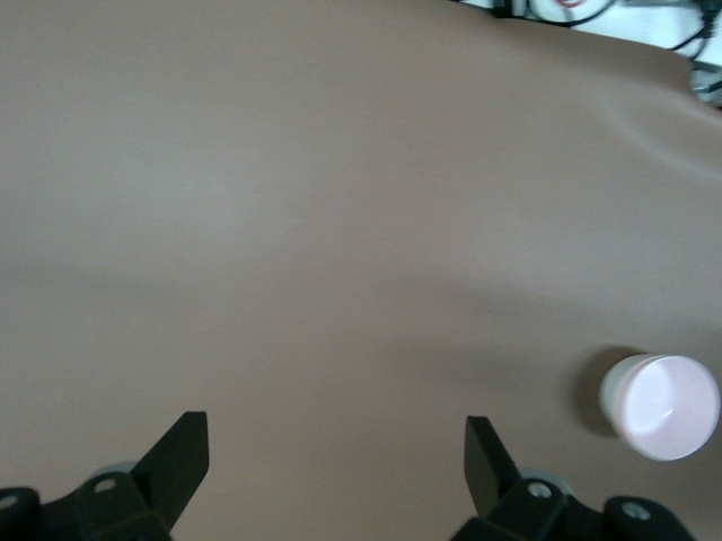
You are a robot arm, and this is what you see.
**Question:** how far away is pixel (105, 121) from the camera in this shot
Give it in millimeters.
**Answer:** Approximately 496 mm.

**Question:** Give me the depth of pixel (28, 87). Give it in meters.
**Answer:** Approximately 0.489 m.

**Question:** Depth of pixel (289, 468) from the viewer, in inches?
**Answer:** Approximately 21.0 in.

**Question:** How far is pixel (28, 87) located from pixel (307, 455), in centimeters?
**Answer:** Approximately 53.4 cm.

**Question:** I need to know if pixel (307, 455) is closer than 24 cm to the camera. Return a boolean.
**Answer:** False

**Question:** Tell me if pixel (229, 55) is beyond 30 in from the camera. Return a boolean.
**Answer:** False

